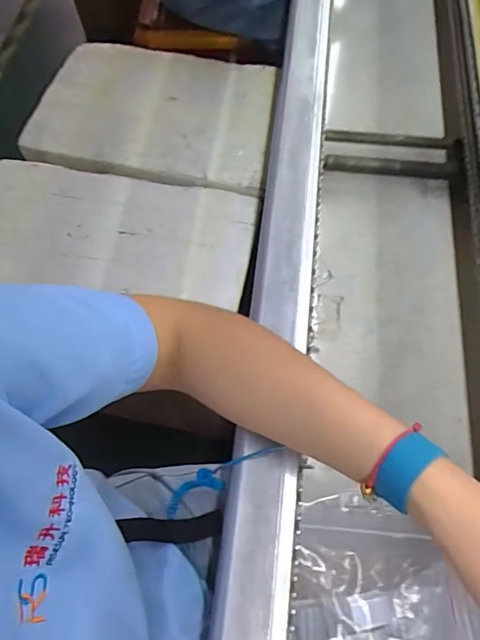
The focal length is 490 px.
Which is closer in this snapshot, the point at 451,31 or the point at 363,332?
the point at 363,332

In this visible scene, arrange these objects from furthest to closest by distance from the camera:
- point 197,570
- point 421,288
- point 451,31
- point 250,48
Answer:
point 250,48, point 451,31, point 421,288, point 197,570

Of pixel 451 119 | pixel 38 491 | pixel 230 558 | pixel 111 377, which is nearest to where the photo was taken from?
pixel 38 491

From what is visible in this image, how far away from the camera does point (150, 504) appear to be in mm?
526

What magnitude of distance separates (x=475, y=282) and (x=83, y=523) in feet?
1.330

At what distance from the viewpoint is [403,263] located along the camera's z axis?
571 millimetres

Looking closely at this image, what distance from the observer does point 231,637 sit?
0.310 m

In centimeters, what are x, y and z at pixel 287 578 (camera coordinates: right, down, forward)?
(3.2, 17.2, 32.6)

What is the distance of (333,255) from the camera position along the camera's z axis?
22.37 inches

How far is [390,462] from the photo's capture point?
0.270 m

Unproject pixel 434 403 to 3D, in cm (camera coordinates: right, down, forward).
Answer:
(19.3, 8.3, 48.4)

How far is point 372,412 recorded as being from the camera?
29.1cm

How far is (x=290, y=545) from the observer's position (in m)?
0.336

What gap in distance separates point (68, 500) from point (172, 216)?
56.2 cm

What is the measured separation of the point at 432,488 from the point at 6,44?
7.035ft

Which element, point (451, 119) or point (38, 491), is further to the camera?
point (451, 119)

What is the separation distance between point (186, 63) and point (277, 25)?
0.201 meters

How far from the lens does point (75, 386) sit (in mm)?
278

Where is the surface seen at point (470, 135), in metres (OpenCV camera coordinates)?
(0.261, -0.208, 0.553)

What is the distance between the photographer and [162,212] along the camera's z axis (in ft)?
2.516

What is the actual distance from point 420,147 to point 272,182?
0.823ft

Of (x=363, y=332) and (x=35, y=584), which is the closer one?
(x=35, y=584)

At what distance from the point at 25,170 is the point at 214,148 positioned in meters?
0.316
